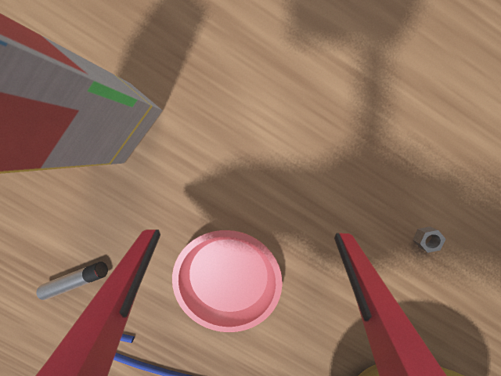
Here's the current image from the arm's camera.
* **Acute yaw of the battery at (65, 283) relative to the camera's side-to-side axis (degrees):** 22 deg
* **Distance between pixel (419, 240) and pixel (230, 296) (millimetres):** 122 mm
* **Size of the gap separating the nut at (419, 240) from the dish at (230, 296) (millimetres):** 84 mm
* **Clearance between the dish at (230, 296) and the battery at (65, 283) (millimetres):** 46 mm
